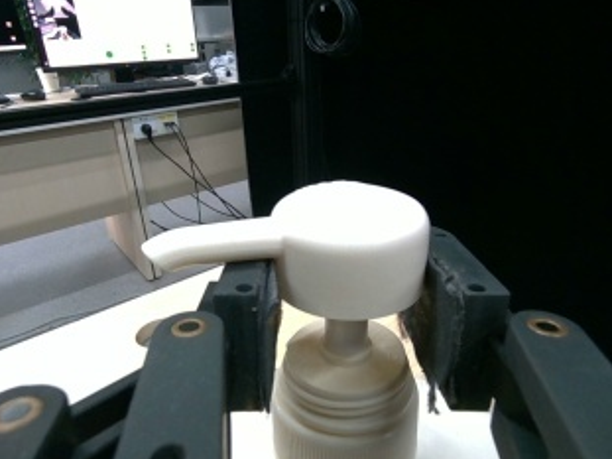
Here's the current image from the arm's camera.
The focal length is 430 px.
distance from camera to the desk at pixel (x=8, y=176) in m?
1.34 m
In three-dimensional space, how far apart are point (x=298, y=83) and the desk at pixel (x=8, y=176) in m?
0.96 m
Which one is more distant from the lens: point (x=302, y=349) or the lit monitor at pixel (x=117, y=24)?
the lit monitor at pixel (x=117, y=24)
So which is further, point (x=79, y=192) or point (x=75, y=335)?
point (x=79, y=192)
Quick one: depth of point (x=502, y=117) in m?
1.00 m
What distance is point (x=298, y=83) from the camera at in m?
1.34 m
